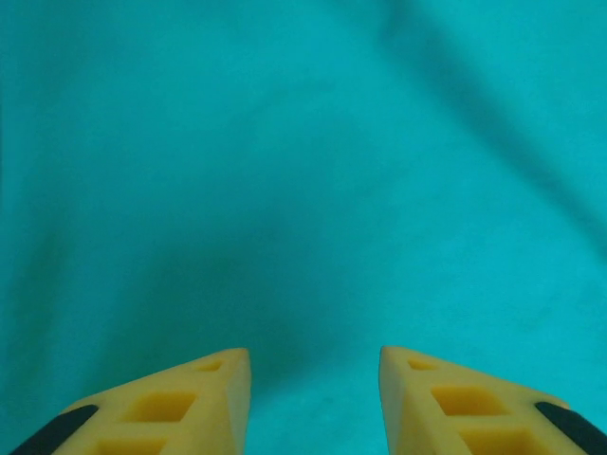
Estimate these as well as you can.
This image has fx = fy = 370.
The spot at pixel (474,161) lies at roughly 0.135 m from the camera.
Measured from the camera, the spot at pixel (429,271) is 0.129 m away.
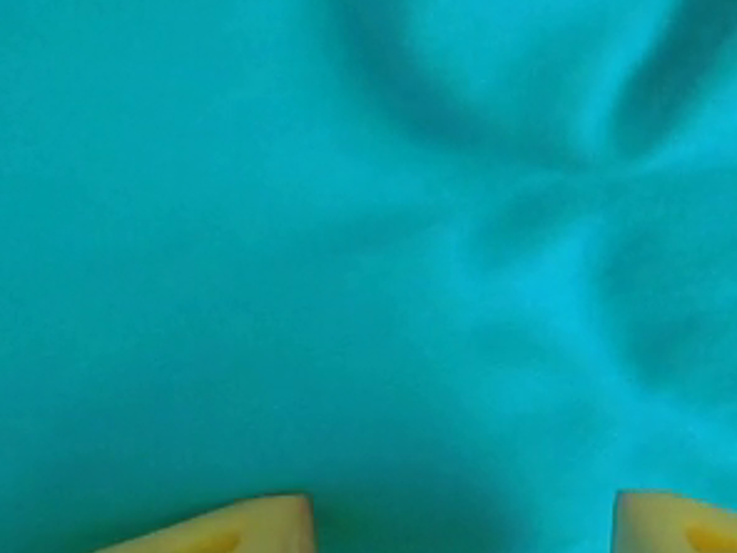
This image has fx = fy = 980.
The spot at pixel (514,138) lies at roughly 0.115 m from the camera.
Measured from the camera, the spot at pixel (419,217) is 0.116 m away.
